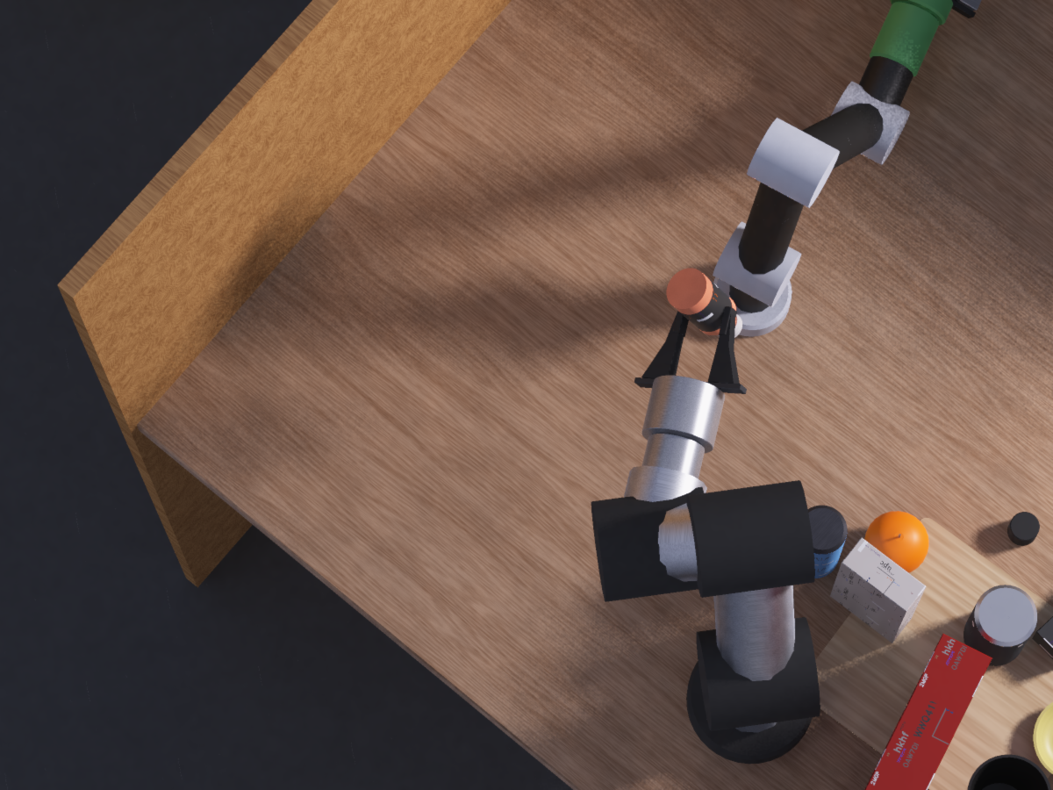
Query: Along the viewing direction, how far away is the can at (1001, 623)? Use meters.
Result: About 4.15 m from the camera.
Query: Let me check the distance from the bottle at (700, 301) to the cylinder at (1023, 528). Use meters.
Result: I'd say 0.49 m.
Query: Camera-to-bottle at (700, 301) range? Use meters.
Result: About 4.04 m from the camera.
Query: How far off is the cylinder at (1023, 528) from whoever took this picture? Use meters.
Result: Maybe 4.27 m.
Query: Does the gap between the lens and the box at (877, 590) exceed 3.1 m?
Result: Yes
Query: How far into the scene is the point at (1037, 787), counting from the camera? Use meters.
Result: That's 4.16 m.
